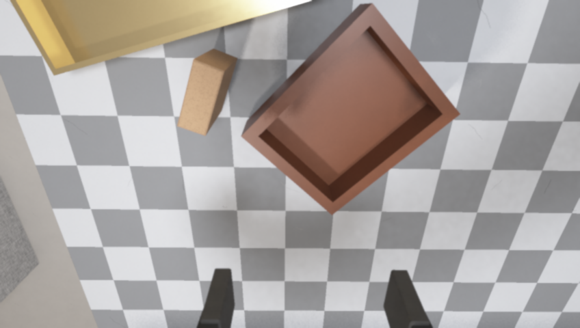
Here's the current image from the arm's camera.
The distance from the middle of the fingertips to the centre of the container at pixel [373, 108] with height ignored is 5.1 cm.
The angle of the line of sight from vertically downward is 26 degrees.
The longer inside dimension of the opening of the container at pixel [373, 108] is 9.4 cm.
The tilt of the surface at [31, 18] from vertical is 0 degrees.
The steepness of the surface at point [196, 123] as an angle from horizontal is 0 degrees.
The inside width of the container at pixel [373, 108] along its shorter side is 7.3 cm.
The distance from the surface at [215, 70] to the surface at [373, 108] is 11.4 cm.
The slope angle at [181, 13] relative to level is 0 degrees.
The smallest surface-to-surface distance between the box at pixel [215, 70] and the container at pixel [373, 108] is 1.9 cm.
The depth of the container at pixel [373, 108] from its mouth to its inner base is 2.5 cm.
